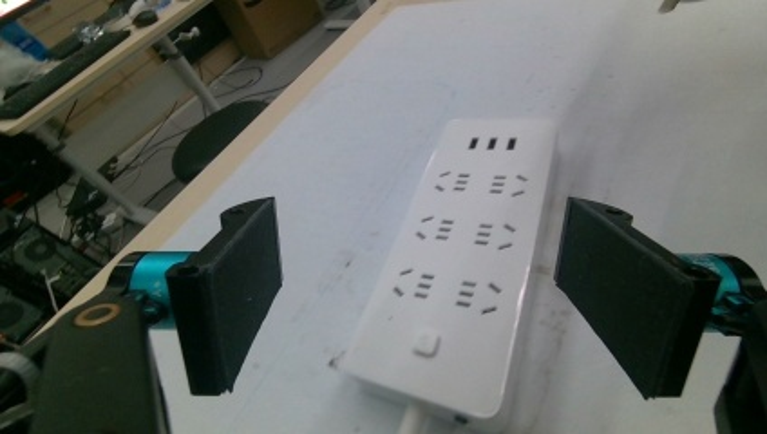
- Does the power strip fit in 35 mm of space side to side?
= no
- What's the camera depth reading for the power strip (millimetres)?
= 203
